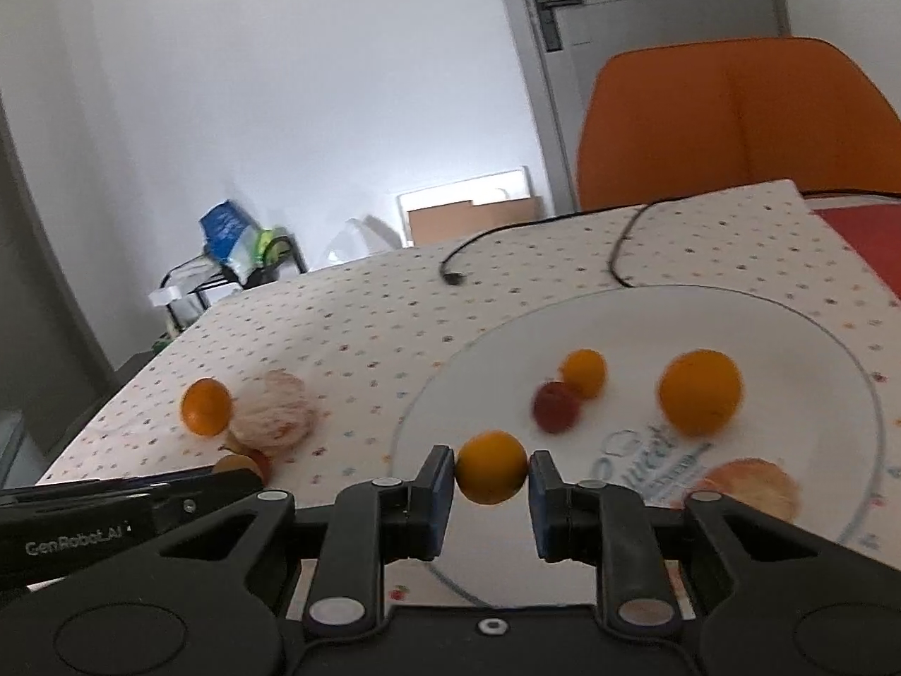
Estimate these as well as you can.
Q: After mirroring the image left-to-right, is the white plate near column 832, row 347 on the right or left side?
A: Left
Q: At a constant speed, which of the small orange fruit near column 490, row 465 or the dark red fruit near column 555, row 406 would the camera reach later if heading straight for it?
A: The dark red fruit
Q: If the small orange fruit near column 490, row 465 were perfectly sharp in this shot, would any blur on the dark red fruit near column 555, row 406 come from it being behind the focus or in front of the focus?
A: Behind the focus
